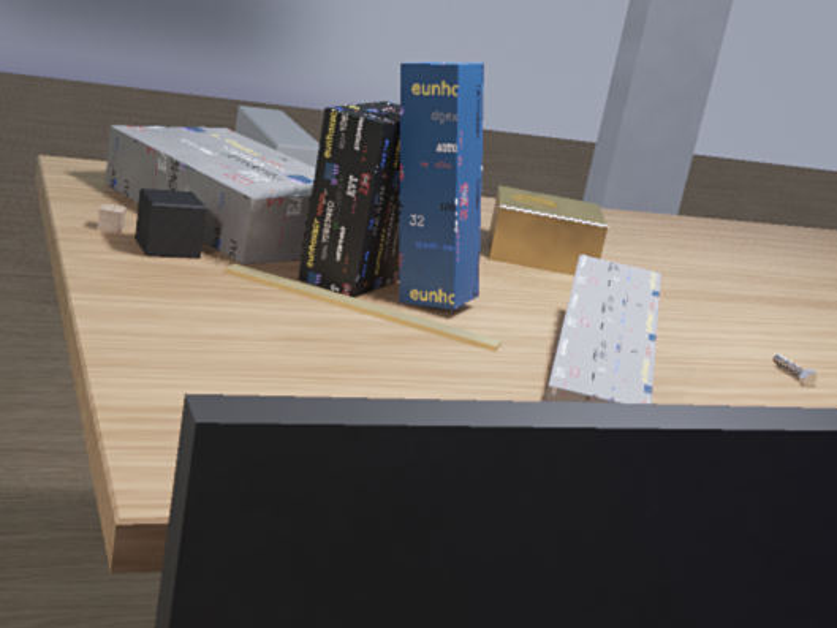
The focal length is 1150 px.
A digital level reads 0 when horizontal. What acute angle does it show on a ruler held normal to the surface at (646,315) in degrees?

81

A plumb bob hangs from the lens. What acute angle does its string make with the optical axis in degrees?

71

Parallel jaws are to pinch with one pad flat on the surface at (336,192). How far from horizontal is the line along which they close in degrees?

0

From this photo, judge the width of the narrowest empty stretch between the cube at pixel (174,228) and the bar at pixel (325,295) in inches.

1.2

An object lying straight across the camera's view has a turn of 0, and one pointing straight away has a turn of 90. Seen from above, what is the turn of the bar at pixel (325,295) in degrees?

19

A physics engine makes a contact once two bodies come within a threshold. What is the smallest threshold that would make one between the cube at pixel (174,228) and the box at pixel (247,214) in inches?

0.6

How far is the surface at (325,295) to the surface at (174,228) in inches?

5.3

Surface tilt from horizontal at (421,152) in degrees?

90

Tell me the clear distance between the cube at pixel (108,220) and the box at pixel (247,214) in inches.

2.0

